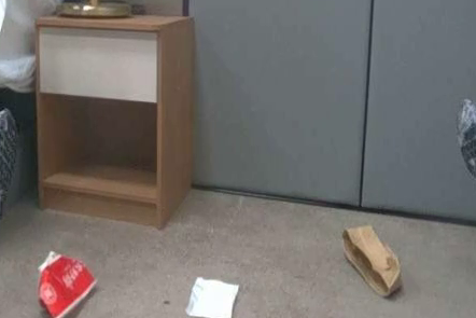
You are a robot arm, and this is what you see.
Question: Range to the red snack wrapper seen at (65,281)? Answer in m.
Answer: 1.002 meters.

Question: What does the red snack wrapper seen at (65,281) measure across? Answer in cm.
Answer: 11.0 centimeters.

